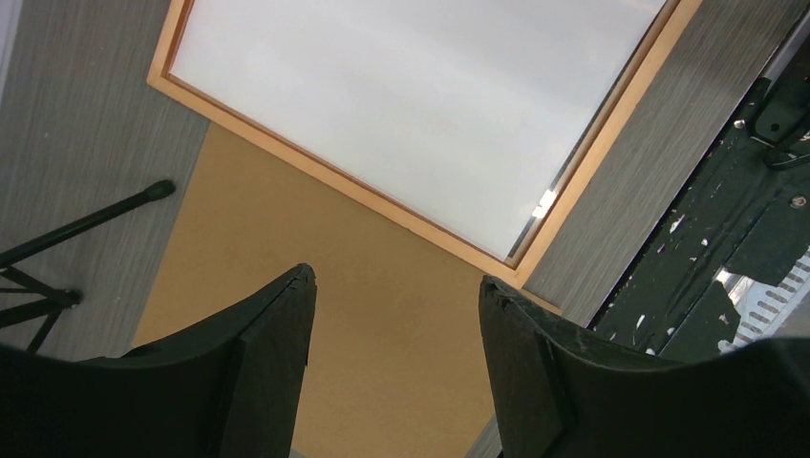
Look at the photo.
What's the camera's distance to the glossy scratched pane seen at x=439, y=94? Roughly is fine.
38 cm
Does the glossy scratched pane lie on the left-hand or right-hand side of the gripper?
Right
